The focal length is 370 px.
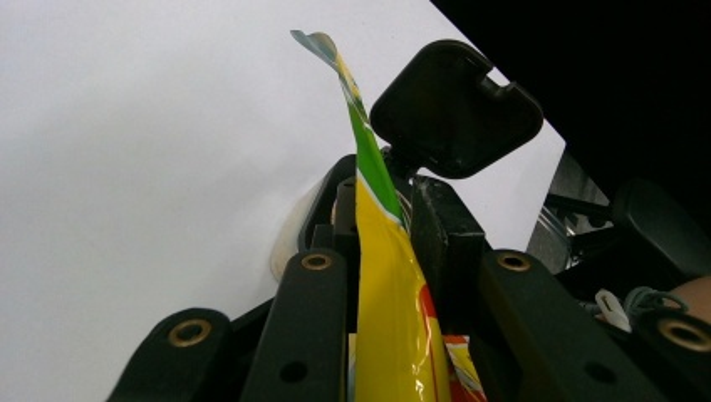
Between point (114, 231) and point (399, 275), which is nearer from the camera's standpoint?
point (399, 275)

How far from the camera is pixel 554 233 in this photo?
1.38m

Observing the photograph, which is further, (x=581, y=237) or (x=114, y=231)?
(x=581, y=237)

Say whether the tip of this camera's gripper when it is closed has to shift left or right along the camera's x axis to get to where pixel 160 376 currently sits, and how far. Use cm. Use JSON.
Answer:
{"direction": "left", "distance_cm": 3.8}

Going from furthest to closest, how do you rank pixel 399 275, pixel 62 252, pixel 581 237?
pixel 581 237, pixel 62 252, pixel 399 275

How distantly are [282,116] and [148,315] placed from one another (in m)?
0.17

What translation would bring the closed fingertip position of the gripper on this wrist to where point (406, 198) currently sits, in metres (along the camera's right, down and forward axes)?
(0.021, -0.004, 0.108)

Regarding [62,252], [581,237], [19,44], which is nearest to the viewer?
[62,252]

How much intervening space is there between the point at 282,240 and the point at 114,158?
0.12m

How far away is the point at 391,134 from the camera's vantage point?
212 mm

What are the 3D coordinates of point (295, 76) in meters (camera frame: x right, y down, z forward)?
(-0.051, -0.107, 0.312)

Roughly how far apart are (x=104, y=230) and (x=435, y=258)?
0.711 ft

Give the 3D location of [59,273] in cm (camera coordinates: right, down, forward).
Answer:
(-16.6, 4.1, 20.3)

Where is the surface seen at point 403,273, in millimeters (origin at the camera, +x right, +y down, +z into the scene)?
(11, 16, 82)

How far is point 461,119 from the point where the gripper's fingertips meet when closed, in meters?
0.10

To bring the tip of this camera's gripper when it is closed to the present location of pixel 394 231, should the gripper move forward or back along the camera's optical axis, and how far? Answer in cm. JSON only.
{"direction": "back", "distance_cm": 2.0}

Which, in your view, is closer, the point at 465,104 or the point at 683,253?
the point at 465,104

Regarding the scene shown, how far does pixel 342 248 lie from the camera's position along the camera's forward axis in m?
0.09

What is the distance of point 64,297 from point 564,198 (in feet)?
4.92

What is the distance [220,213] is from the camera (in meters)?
0.25

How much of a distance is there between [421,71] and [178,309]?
197mm

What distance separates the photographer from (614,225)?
0.37 meters

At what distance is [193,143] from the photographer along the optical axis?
257 millimetres

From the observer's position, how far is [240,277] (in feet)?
0.80

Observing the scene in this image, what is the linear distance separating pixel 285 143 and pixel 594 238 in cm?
141.5

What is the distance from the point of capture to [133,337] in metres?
0.21

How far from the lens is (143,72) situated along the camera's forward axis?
10.07 inches
